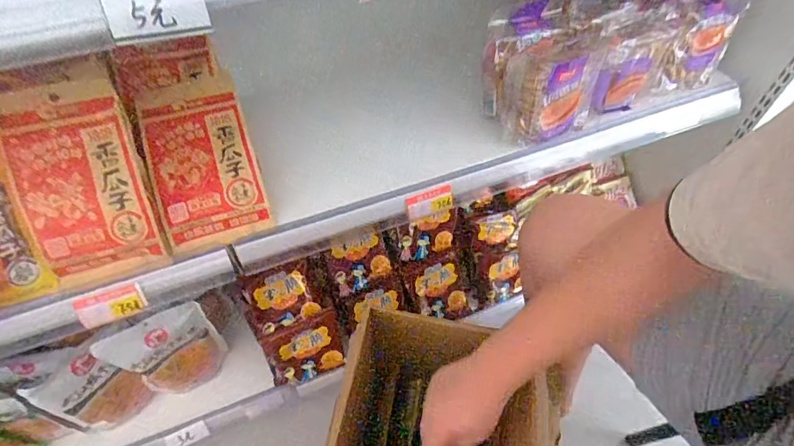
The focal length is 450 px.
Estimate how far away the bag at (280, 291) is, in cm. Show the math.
Edges: (244, 312), (325, 283)
Actual size ≈ 15.9 cm
Size in the image = √((325 − 244)² + (312 − 283)²) = 86 px
Depth = focal length × actual size ÷ size in the image = 450 × 15.9 ÷ 86 = 83.2 cm
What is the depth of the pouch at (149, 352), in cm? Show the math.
Edges: (90, 354), (200, 303)
Actual size ≈ 20.9 cm
Size in the image = √((200 − 90)² + (354 − 303)²) = 121 px
Depth = focal length × actual size ÷ size in the image = 450 × 20.9 ÷ 121 = 77.7 cm
